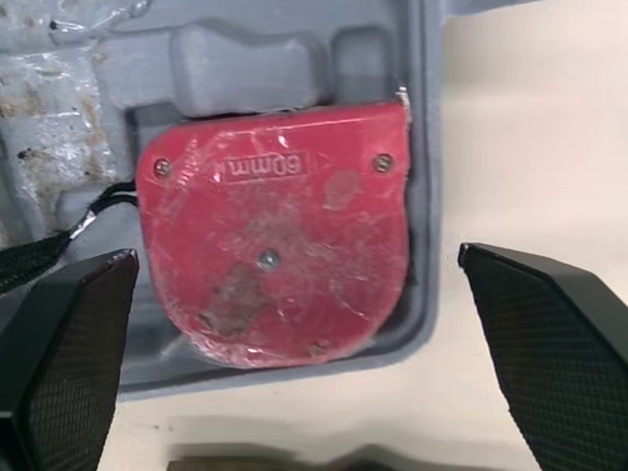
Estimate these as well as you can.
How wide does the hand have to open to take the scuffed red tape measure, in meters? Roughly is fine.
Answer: Around 0.06 metres
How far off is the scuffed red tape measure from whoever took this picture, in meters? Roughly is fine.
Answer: Around 0.11 metres
